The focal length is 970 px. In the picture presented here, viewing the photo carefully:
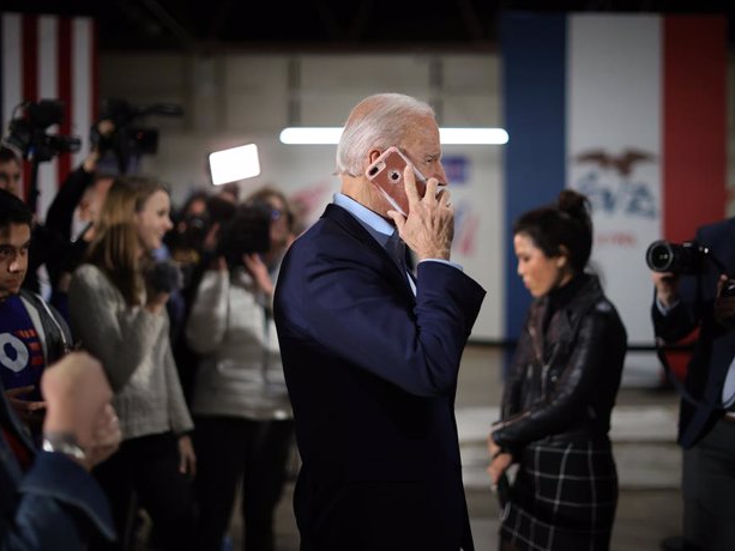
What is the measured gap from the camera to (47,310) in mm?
2508

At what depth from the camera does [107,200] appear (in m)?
3.48

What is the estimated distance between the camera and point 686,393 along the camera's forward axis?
2918mm

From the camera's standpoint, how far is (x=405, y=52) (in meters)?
11.9

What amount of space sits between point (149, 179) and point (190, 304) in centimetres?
53

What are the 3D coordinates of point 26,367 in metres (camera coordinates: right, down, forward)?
(-0.83, 0.22, 2.36)

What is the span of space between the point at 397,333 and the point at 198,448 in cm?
233

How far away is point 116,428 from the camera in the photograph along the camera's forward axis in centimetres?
136

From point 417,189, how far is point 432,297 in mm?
232

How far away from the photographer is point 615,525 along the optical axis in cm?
491

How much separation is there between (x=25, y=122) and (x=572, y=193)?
6.28ft

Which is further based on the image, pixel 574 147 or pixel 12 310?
pixel 574 147

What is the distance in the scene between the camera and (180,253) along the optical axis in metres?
4.67

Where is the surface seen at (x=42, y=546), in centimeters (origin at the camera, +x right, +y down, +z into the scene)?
(-41, 34, 122)

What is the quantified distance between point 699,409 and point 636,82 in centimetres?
465

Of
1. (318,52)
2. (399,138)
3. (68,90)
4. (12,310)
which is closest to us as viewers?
(399,138)

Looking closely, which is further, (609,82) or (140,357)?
(609,82)

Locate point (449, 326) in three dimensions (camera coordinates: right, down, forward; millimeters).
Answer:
(138, 86, 1630)

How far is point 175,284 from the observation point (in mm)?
3477

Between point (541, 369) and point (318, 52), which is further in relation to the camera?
point (318, 52)

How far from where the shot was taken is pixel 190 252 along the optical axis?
15.1ft

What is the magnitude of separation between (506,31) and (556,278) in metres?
4.37

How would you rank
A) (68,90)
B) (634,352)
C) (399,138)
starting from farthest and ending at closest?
(634,352) → (68,90) → (399,138)
